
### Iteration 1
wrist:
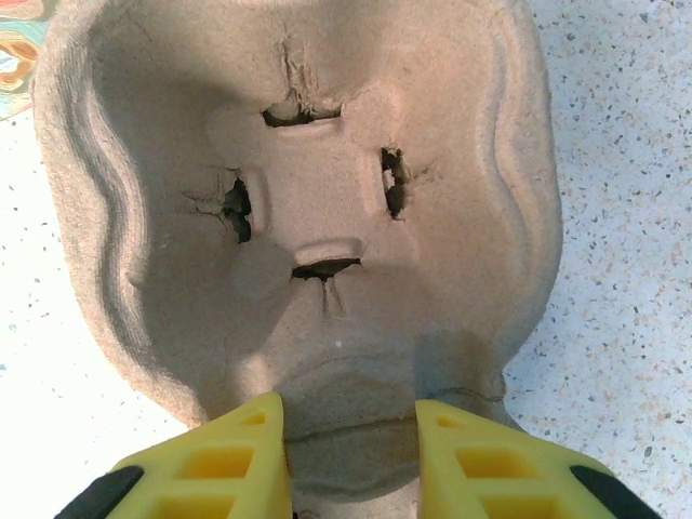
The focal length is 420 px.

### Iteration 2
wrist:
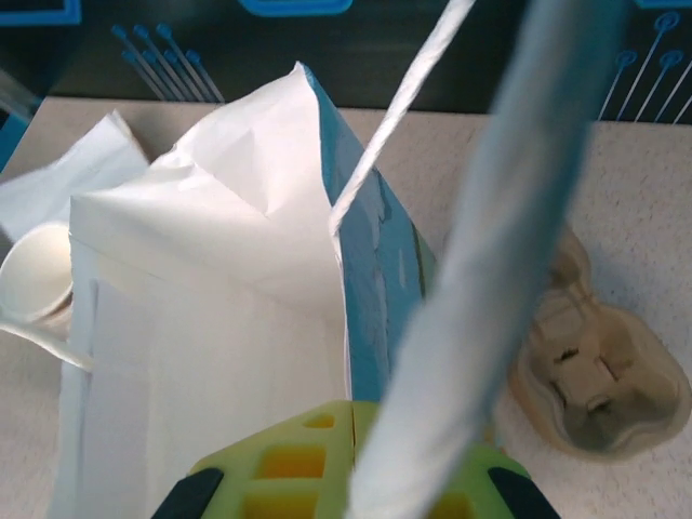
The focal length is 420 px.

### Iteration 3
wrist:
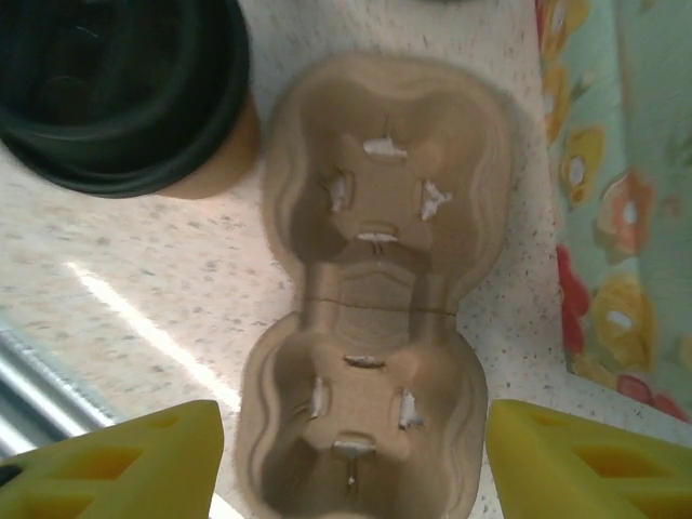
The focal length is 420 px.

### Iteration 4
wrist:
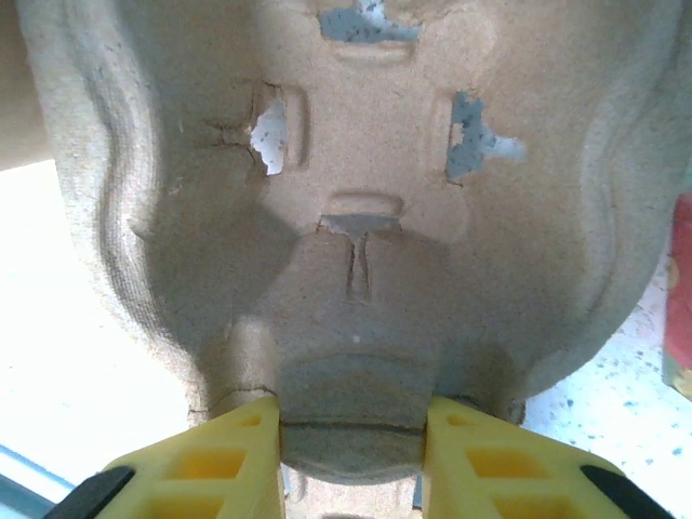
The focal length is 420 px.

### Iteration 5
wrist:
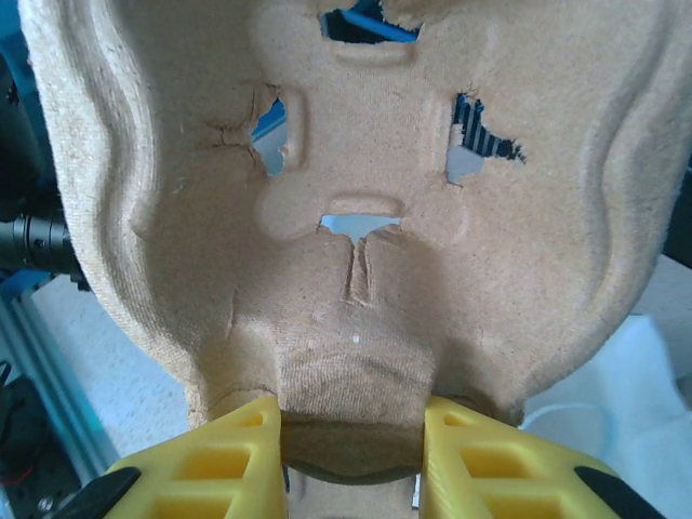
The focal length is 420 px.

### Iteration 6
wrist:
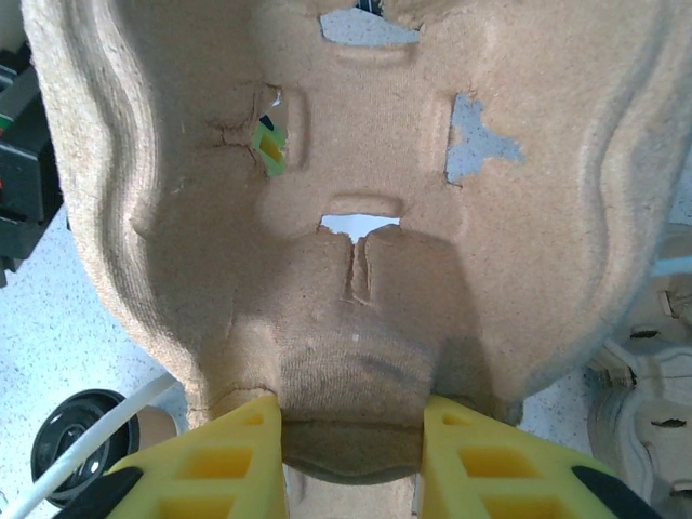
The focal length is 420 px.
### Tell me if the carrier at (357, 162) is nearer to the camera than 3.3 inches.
No.

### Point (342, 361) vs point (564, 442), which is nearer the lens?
Point (342, 361).

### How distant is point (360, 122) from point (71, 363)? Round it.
19 inches.

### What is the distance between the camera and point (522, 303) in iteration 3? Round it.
9 inches.

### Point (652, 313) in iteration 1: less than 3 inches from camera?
No.

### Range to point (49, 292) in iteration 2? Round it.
14 inches.

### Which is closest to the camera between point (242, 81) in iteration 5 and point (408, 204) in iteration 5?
Point (242, 81) in iteration 5.

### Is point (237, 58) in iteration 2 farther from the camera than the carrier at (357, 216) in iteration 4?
Yes.

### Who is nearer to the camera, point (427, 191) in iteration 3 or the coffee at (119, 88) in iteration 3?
The coffee at (119, 88) in iteration 3.

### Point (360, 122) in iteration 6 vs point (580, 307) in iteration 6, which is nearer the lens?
Point (580, 307) in iteration 6.

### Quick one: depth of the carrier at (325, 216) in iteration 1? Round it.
5 inches.

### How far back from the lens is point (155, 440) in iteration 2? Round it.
7 inches.

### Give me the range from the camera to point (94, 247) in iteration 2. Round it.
7 inches.

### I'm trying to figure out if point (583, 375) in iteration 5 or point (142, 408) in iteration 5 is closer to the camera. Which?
Point (583, 375) in iteration 5.

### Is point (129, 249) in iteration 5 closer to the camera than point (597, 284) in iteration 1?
Yes.

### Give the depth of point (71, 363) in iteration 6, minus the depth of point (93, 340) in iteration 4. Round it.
12 inches.

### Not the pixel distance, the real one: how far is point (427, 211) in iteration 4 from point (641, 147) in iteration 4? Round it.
2 inches.

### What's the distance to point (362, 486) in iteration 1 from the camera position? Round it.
3 inches.

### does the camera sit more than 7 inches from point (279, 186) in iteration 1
No.

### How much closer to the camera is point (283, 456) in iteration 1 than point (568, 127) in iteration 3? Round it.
5 inches.

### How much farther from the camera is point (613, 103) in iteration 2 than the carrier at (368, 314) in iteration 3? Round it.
11 inches.

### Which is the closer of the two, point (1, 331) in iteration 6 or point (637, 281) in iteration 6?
Point (637, 281) in iteration 6.

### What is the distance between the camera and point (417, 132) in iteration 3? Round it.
8 inches.

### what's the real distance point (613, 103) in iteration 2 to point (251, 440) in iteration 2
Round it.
21 inches.

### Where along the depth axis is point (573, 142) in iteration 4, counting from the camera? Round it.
3 inches.

